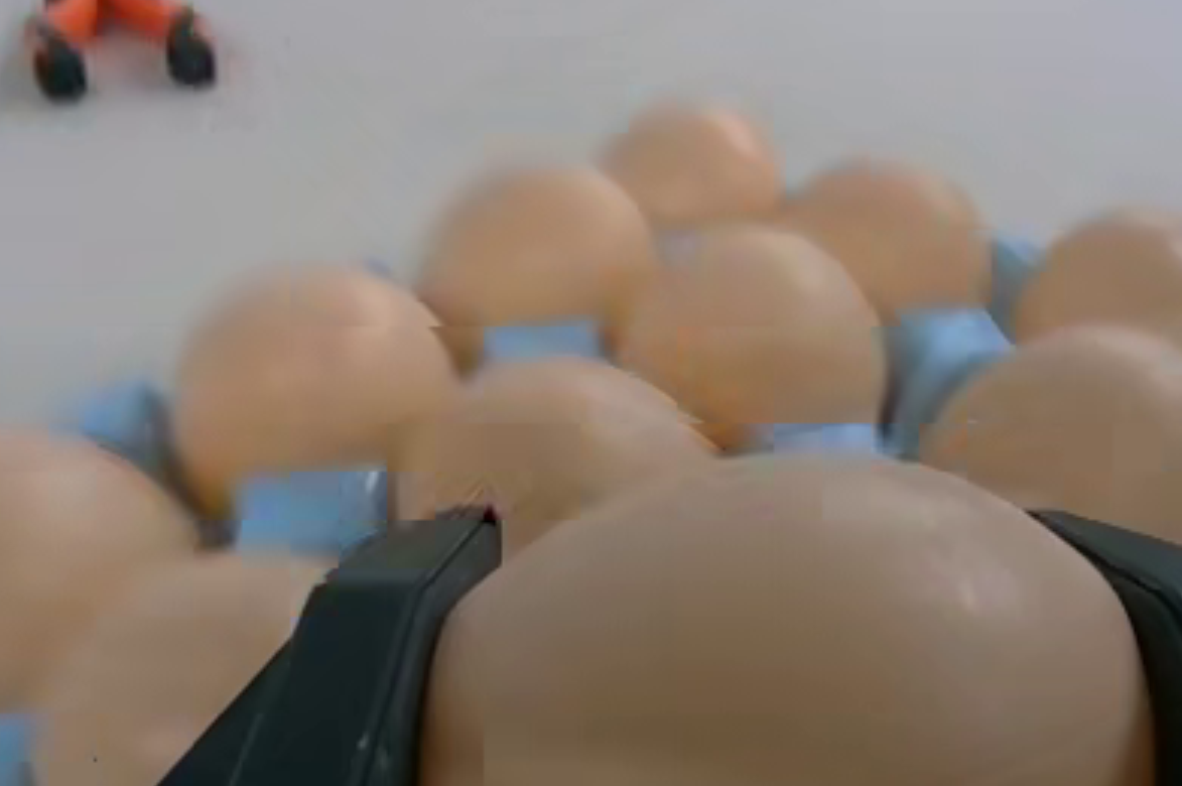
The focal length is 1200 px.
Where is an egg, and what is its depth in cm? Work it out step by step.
Pixel: (787, 736)
Edges: (421, 781), (1150, 781)
Span in the image = 1150 − 421 = 729 px
Real span ≈ 4.4 cm
Depth = focal length × real span / span in the image = 1200 × 4.4 / 729 = 7.2 cm
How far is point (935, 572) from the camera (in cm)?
7.3
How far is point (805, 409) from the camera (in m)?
0.171
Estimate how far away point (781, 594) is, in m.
0.071
